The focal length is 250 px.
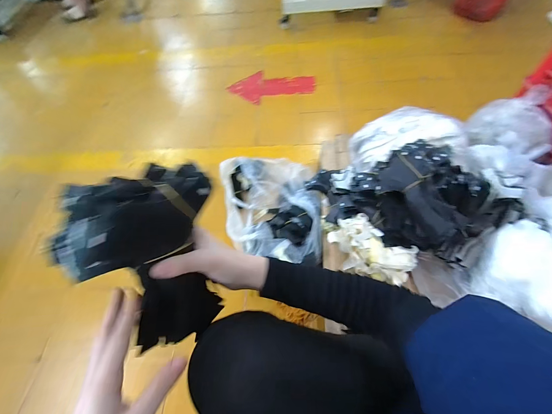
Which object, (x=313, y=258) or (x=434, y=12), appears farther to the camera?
(x=434, y=12)

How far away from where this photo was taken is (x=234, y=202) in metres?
0.89

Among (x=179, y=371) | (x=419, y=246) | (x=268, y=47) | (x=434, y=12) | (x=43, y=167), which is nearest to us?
(x=179, y=371)

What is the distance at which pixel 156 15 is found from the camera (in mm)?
1556

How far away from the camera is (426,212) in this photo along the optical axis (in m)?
0.56

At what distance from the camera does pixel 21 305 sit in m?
0.85

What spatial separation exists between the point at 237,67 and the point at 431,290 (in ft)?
4.23

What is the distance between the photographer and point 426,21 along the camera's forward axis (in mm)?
1380

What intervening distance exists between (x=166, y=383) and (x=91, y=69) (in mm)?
1663

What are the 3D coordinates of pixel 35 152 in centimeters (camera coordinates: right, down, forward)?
(-99.4, -22.6, 102.7)

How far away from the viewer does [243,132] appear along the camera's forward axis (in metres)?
1.10

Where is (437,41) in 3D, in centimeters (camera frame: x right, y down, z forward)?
(90.8, -93.2, 140.1)

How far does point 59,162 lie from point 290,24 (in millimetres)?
1356

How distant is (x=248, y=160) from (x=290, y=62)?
691 millimetres

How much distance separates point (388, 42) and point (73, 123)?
1.70 metres

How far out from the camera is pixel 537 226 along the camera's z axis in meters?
0.54

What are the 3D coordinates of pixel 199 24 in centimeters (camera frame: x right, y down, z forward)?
(-47.8, -113.8, 154.9)

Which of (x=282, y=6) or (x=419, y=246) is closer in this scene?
(x=419, y=246)

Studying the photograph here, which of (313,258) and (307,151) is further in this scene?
(307,151)

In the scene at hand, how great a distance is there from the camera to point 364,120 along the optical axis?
1057 mm

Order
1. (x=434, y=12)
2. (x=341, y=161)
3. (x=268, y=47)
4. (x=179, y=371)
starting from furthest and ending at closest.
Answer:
(x=434, y=12), (x=268, y=47), (x=341, y=161), (x=179, y=371)

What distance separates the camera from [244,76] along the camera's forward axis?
1295 mm

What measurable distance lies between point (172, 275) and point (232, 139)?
915 millimetres
